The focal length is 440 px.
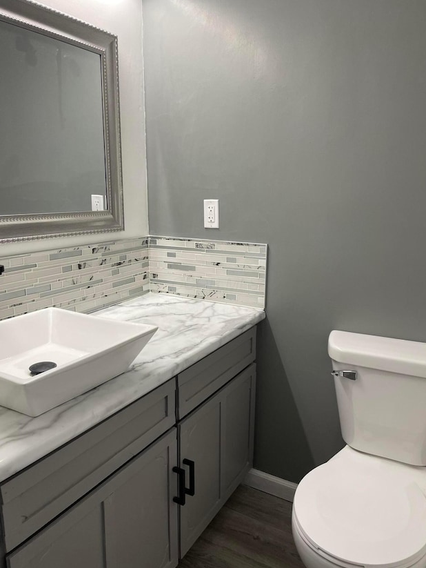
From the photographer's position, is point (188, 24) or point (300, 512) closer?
point (300, 512)

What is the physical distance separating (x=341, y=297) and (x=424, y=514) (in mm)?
758

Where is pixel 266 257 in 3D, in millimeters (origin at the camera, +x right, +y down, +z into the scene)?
(223, -109, 1826)

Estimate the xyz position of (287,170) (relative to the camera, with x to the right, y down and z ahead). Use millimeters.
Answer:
(290, -445, 1718)

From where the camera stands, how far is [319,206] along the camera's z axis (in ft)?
5.50

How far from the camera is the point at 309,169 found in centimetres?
167

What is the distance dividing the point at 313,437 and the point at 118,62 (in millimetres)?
1773

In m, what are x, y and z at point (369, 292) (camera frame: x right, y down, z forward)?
(0.59, 0.03, 1.63)

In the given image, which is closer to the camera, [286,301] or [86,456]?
[86,456]

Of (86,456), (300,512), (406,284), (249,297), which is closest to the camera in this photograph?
(86,456)

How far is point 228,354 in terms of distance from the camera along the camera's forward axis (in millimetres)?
1664

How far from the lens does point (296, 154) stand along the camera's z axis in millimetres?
1689

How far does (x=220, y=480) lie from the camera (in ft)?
5.70

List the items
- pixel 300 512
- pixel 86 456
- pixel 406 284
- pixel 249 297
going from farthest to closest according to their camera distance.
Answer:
pixel 249 297
pixel 406 284
pixel 300 512
pixel 86 456

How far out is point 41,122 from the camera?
1535 mm

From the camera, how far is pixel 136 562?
1.27 m

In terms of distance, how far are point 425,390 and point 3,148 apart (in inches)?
62.1

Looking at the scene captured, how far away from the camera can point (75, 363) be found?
0.97 metres

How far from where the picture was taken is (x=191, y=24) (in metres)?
1.82

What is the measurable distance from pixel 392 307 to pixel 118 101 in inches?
54.4

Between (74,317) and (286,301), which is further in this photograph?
(286,301)

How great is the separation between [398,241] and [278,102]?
0.69m

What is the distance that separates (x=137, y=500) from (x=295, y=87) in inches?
59.2
